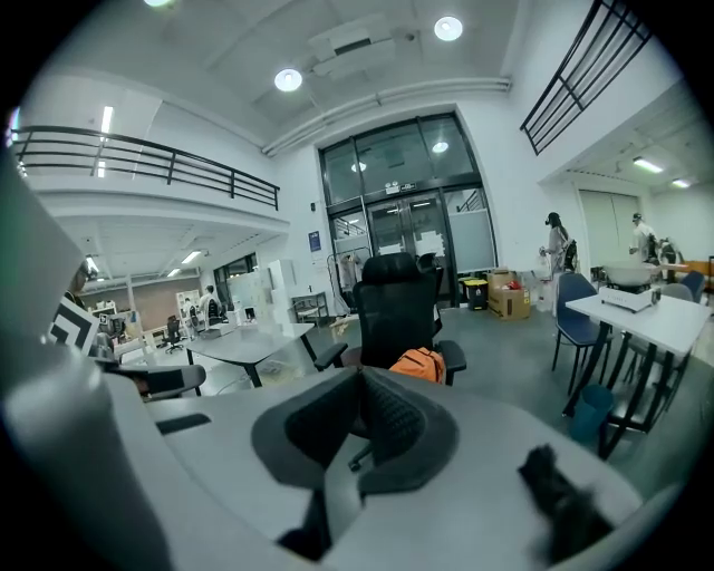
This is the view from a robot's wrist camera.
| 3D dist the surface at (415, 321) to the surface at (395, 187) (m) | 3.3 |
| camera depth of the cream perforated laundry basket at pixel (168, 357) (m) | not in the image |
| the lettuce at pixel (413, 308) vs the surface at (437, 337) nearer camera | no lettuce in view |
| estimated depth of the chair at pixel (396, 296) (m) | 1.0 |
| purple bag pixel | not in view |
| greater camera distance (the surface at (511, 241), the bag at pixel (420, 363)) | surface at (511, 241) |
